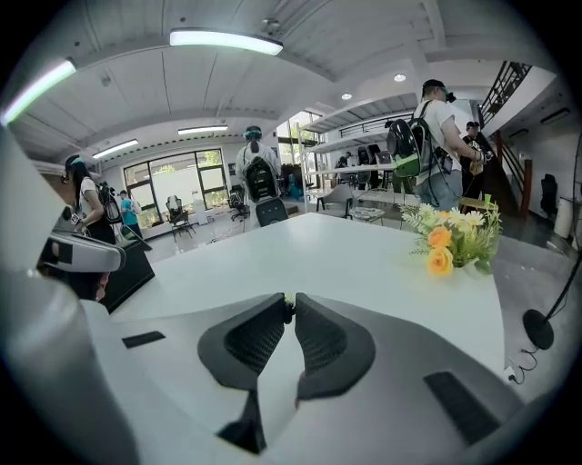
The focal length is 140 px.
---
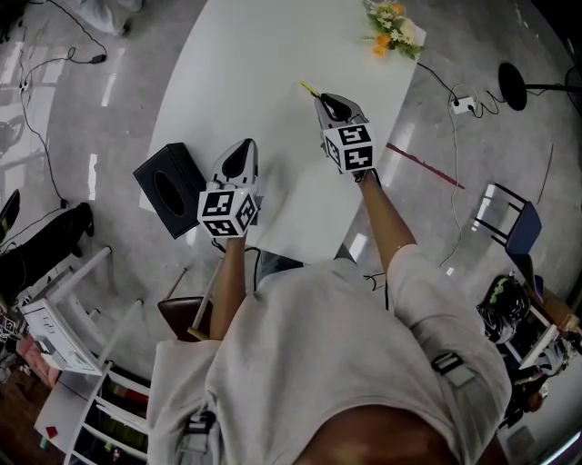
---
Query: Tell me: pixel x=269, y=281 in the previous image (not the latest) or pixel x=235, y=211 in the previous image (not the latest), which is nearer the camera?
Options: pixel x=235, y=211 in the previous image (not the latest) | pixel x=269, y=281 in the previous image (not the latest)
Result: pixel x=269, y=281 in the previous image (not the latest)
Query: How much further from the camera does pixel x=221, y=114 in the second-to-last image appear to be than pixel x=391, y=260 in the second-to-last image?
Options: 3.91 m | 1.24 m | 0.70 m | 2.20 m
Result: 2.20 m
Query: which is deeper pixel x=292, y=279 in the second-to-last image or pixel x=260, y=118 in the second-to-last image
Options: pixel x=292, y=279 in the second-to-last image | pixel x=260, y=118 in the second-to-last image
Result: pixel x=260, y=118 in the second-to-last image
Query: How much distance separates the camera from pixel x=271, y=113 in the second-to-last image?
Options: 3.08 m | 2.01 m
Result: 3.08 m
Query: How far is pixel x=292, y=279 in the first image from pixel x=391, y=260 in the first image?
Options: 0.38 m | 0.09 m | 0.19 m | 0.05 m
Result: 0.19 m
